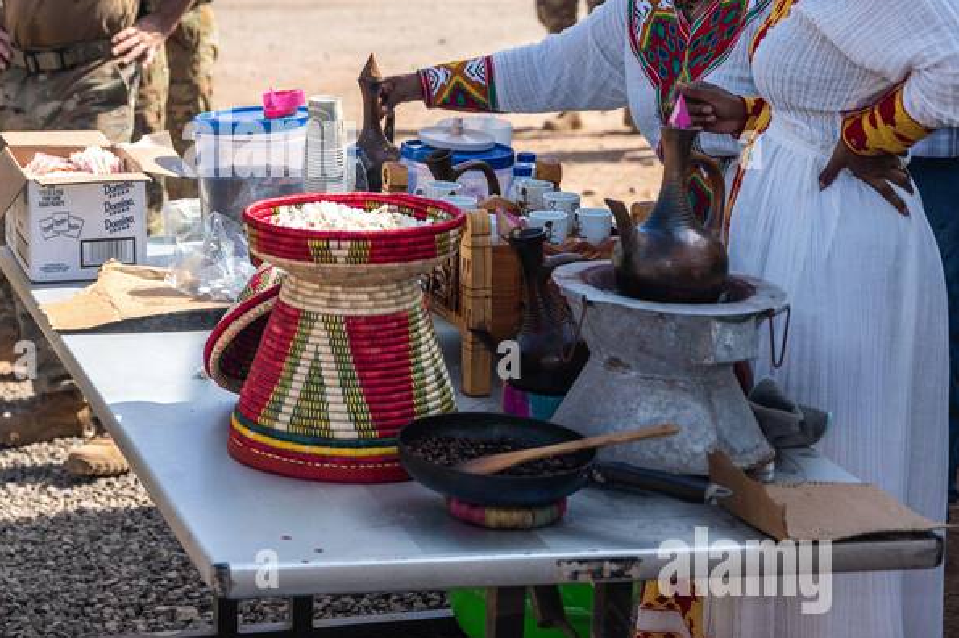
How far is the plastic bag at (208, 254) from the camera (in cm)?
368.4
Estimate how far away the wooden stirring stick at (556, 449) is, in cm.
234.2
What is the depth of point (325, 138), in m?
3.850
